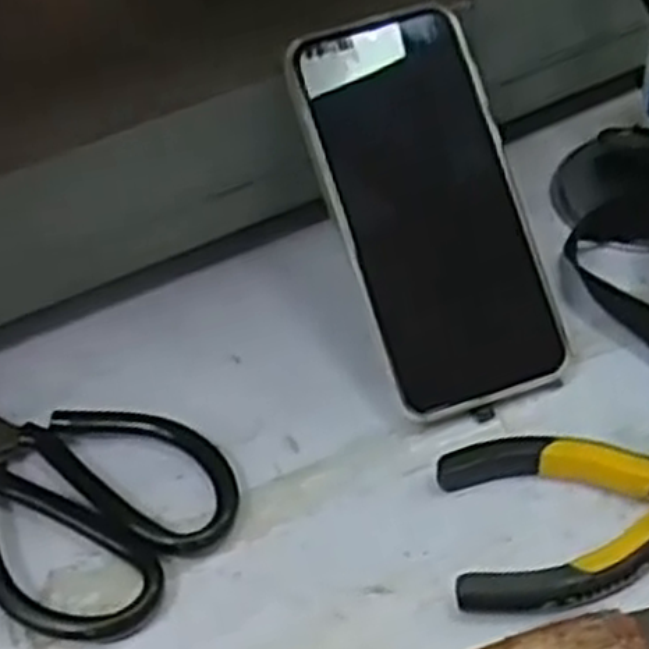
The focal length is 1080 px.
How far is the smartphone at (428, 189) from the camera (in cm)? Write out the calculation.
Edges: (361, 21), (492, 402)
Physical size across the line of sight ≈ 16.7 cm
Size in the image = √((492 - 361)² + (402 - 21)²) = 403 px
Depth = focal length · physical size / size in the image = 1080 · 16.7 / 403 = 44.8 cm
